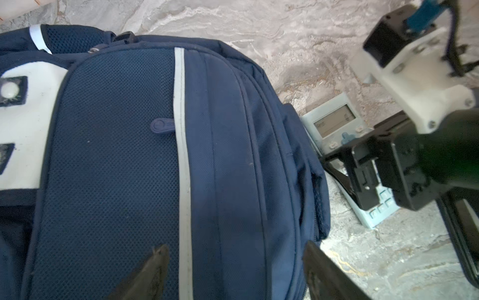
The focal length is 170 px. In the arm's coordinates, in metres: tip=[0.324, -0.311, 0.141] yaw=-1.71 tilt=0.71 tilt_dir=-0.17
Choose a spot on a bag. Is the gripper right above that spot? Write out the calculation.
Bag: pixel (155, 149)
Where the gripper would land: (232, 241)
Gap right in the picture ≈ -0.060 m
Gap up in the picture ≈ 0.062 m
Picture right, in the arm's axes = (cos(yaw), sin(yaw)) = (cos(-1.71), sin(-1.71)) = (-0.139, -0.990)
Picture up, in the arm's axes = (-sin(yaw), cos(yaw)) = (0.990, -0.139)
Move = gap right × picture right + gap up × picture up = -0.060 × (-0.139, -0.990) + 0.062 × (0.990, -0.139) = (0.070, 0.051) m
Target = tip + move = (0.324, -0.311) + (0.070, 0.051) = (0.394, -0.260) m
Length of the move = √(0.070² + 0.051²) = 0.087 m
Lined up (within 0.02 m)? 0.087 ≥ 0.02, so no
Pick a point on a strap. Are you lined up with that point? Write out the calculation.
Strap: pixel (35, 29)
Where the gripper would land: (232, 241)
Gap right in the picture ≈ -0.222 m
Gap up in the picture ≈ 0.203 m
Picture right, in the arm's axes = (cos(yaw), sin(yaw)) = (cos(-1.71), sin(-1.71)) = (-0.139, -0.990)
Picture up, in the arm's axes = (-sin(yaw), cos(yaw)) = (0.990, -0.139)
Move = gap right × picture right + gap up × picture up = -0.222 × (-0.139, -0.990) + 0.203 × (0.990, -0.139) = (0.232, 0.192) m
Target = tip + move = (0.324, -0.311) + (0.232, 0.192) = (0.556, -0.119) m
Length of the move = √(0.232² + 0.192²) = 0.301 m
Lined up (within 0.02 m)? 0.301 ≥ 0.02, so no
